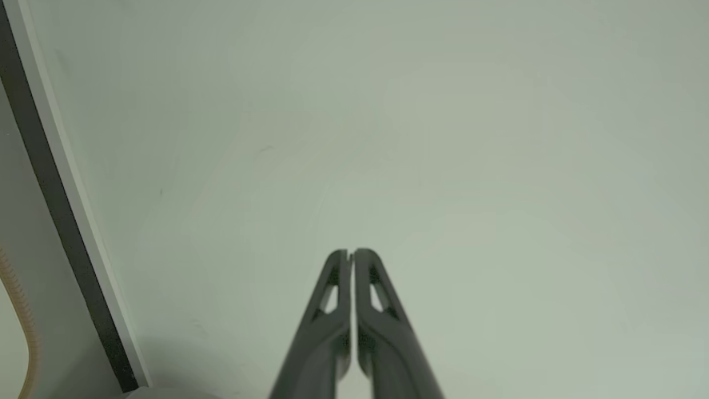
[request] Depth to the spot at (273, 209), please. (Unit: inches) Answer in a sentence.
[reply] The spot at (273, 209) has a depth from the camera of 25.4in.
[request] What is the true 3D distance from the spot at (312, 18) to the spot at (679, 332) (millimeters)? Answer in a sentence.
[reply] Taking depth into account, the spot at (312, 18) and the spot at (679, 332) are 877mm apart.
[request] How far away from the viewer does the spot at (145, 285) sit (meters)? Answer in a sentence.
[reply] The distance between the lens and the spot at (145, 285) is 0.708m.
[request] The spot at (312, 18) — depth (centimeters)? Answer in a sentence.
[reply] The estimated depth of the spot at (312, 18) from the camera is 52.8cm.
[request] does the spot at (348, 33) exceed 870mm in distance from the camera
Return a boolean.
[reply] False
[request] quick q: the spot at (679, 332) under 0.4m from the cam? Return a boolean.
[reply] False
